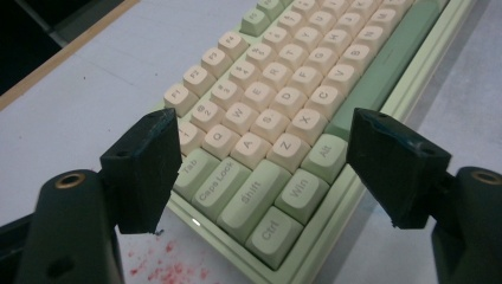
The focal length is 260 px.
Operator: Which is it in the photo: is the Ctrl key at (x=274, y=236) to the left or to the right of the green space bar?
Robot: left
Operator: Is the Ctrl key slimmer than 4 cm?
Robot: yep
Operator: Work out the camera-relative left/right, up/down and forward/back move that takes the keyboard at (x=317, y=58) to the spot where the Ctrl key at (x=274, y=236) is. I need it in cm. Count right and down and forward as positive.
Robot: (-3.2, +9.3, -5.0)
